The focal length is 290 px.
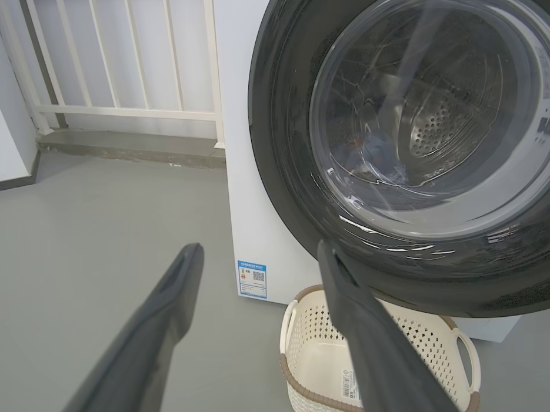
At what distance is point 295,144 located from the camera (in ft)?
1.45

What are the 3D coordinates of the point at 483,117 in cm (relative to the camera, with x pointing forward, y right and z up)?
(39.7, 29.4, 12.5)

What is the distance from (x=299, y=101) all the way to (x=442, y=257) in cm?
31.3

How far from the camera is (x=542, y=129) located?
36.9 cm

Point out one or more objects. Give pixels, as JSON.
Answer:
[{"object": "white railing", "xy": [137, 59]}]

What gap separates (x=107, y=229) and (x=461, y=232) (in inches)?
38.26

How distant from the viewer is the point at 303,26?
352mm

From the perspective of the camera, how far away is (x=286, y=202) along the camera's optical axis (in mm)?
472

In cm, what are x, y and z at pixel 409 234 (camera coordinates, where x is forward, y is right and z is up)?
(44.6, 20.8, -4.4)

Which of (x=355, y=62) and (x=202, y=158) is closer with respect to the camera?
(x=355, y=62)

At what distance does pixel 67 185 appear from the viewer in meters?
1.21

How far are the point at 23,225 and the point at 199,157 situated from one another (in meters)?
0.71

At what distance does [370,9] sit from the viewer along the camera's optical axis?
0.34 m

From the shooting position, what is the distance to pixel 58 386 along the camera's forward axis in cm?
50.4

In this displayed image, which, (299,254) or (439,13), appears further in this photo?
(299,254)

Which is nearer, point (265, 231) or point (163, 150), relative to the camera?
point (265, 231)

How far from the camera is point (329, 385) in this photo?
512 mm

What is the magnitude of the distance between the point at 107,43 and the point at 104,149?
0.51 m
